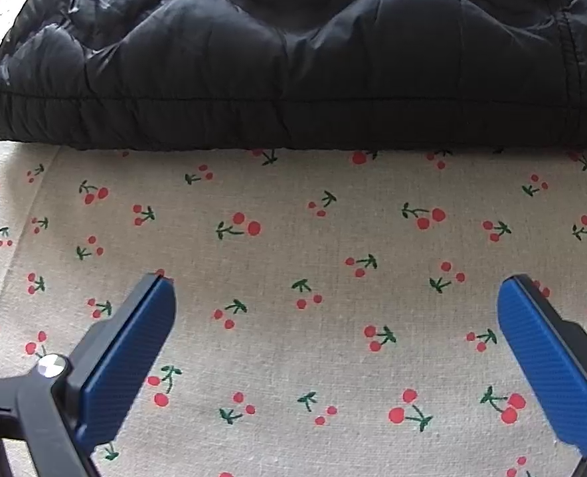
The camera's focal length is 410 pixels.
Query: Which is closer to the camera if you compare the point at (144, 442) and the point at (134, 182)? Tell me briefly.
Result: Going with the point at (144, 442).
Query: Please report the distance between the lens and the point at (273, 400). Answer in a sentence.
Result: That's 0.143m.
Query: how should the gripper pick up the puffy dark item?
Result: pinch a fold and lift gently
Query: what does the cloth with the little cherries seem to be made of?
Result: it looks like a woven cotton or linen fabric.
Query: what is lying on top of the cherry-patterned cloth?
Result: a black puffy quilted garment
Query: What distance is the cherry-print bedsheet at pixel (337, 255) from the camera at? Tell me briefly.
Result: Roughly 0.162m from the viewpoint.
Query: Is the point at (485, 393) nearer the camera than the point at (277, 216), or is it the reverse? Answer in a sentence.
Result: The point at (485, 393) is in front.
